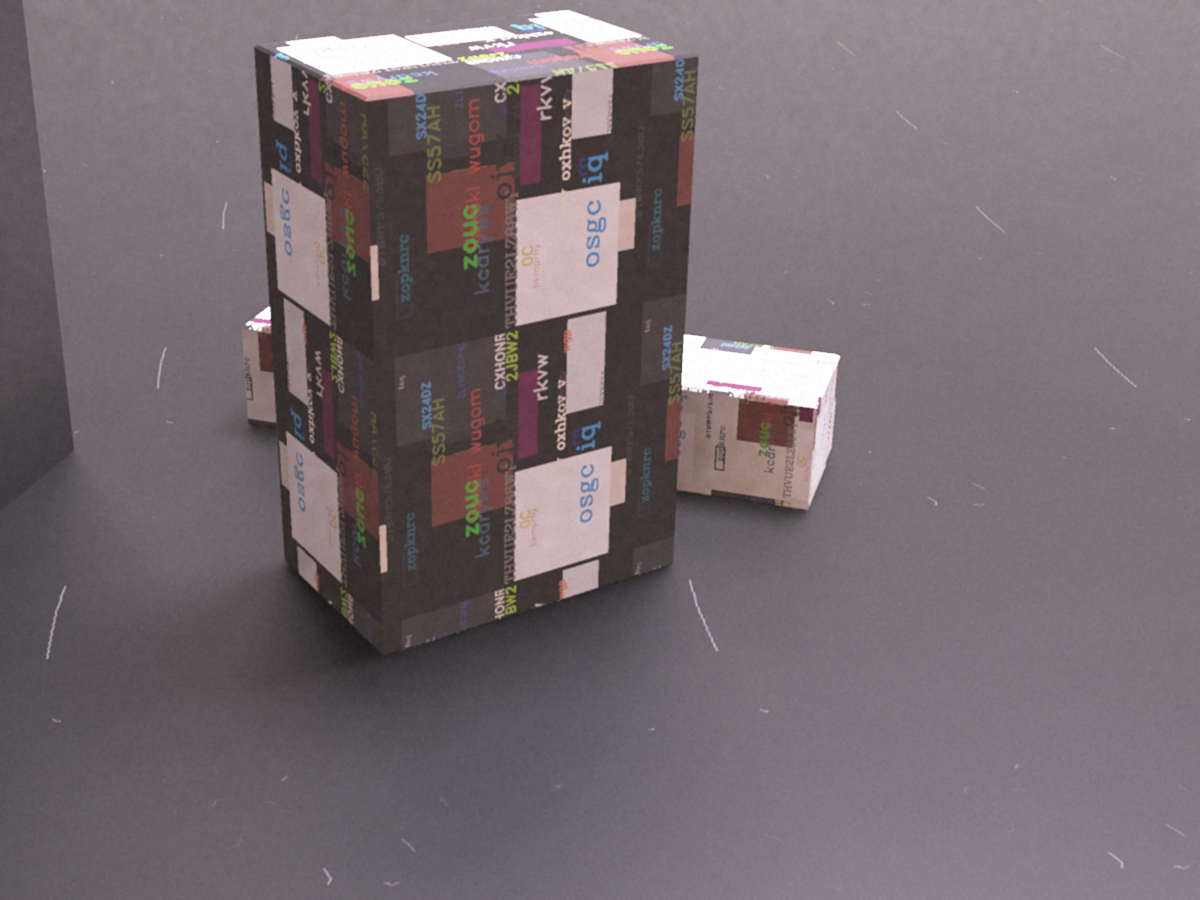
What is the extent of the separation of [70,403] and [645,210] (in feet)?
0.87

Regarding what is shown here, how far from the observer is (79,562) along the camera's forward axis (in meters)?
0.54

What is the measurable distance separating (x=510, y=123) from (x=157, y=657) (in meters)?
0.18

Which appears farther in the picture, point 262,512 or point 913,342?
point 913,342

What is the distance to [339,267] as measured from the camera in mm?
460

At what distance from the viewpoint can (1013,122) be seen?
1045mm

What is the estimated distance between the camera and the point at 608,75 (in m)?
0.46

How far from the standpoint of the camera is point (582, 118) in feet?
1.52

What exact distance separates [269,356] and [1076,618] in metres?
0.29

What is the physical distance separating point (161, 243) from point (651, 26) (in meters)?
0.56

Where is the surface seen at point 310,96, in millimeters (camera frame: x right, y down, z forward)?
(-75, -91, 451)

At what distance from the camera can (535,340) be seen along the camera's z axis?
0.48 meters

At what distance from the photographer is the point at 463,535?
0.49 meters

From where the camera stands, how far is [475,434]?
48.3cm

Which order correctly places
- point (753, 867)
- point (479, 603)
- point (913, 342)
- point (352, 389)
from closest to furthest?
point (753, 867), point (352, 389), point (479, 603), point (913, 342)

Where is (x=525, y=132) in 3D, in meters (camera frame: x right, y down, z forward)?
(-0.019, -0.083, 0.455)

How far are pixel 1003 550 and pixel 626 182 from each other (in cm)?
18.1

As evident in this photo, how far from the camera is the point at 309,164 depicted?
46.1cm

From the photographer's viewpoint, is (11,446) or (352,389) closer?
(352,389)

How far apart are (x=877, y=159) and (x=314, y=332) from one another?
0.55 m

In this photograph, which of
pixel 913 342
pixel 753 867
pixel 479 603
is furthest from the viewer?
pixel 913 342

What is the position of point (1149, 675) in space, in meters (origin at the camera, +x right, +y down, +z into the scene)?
(0.156, 0.064, 0.497)
